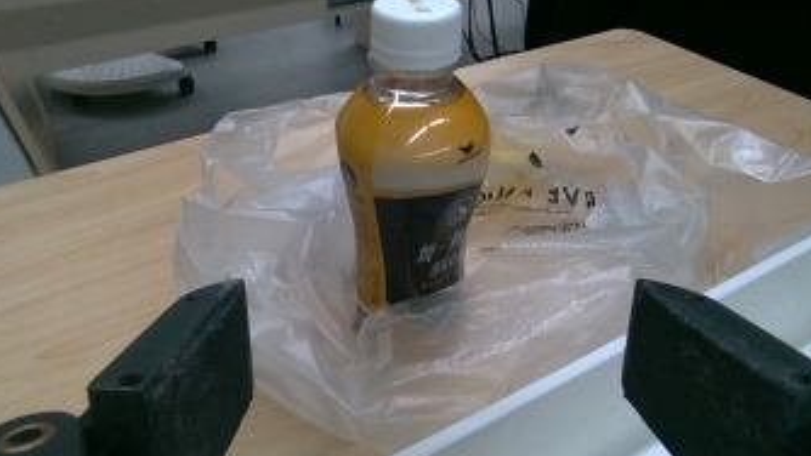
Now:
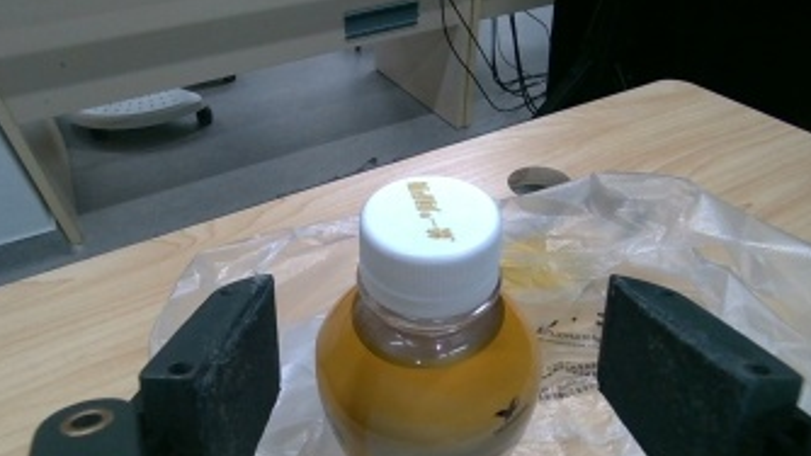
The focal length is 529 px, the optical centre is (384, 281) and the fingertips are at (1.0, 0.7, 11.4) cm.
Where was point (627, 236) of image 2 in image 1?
[568, 113]
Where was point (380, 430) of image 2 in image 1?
[381, 160]
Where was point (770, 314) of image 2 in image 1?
[679, 175]
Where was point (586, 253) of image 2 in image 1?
[537, 127]
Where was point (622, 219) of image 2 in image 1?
[564, 100]
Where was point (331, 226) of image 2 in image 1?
[333, 100]
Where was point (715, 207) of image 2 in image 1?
[637, 91]
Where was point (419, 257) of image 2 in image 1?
[409, 20]
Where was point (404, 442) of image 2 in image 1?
[397, 168]
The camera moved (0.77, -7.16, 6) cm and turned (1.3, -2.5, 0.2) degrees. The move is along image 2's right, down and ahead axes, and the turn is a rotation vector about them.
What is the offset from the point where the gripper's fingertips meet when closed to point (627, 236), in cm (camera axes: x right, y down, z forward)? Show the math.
Match in image 1: (568, 113)
Lens distortion: small
Without the rotation = (568, 113) rotated by (-1.3, 2.5, -0.2) degrees = (592, 123)
Disparity in y = 123 - 236 = -113 px
Pixels from centre = 123 - 281 = -158 px
Depth = (focal length × move down - pixels from centre × move ahead) / disparity = (529 × (-7.16) - (-158) × 6) / (-113) = (-3787.64 - (-948)) / (-113) = -2839.64 / (-113) = 25.1 cm
Right of the camera = (x - centre x) × depth / focal length = (627 - 384) × 25.1 / 529 = 11.5 cm
Down from the camera = (y - centre y) × depth / focal length = (236 - 281) × 25.1 / 529 = -2.1 cm
From the fingertips = (right, down, depth) - fingertips = (11.5, -2.1, 25.1) - (1.0, 0.7, 11.4) = (10.5, -2.8, 13.7) cm
Between the fingers? no
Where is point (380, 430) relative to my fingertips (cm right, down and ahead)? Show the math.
Match in image 1: (381, 160)
Lens distortion: small
Without the rotation = (381, 160) rotated by (-1.3, 2.5, -0.2) degrees = (404, 172)
Disparity in y = 172 - 430 = -258 px
Pixels from centre = 172 - 281 = -109 px
Depth = (focal length × move down - pixels from centre × move ahead) / disparity = (529 × (-7.16) - (-109) × 6) / (-258) = (-3787.64 - (-654)) / (-258) = -3133.64 / (-258) = 12.1 cm
Right of the camera = (x - centre x) × depth / focal length = (380 - 384) × 12.1 / 529 = -0.1 cm
Down from the camera = (y - centre y) × depth / focal length = (430 - 281) × 12.1 / 529 = 3.4 cm
From the fingertips = (right, down, depth) - fingertips = (-0.1, 3.4, 12.1) - (1.0, 0.7, 11.4) = (-1.1, 2.7, 0.7) cm
Between the fingers? no
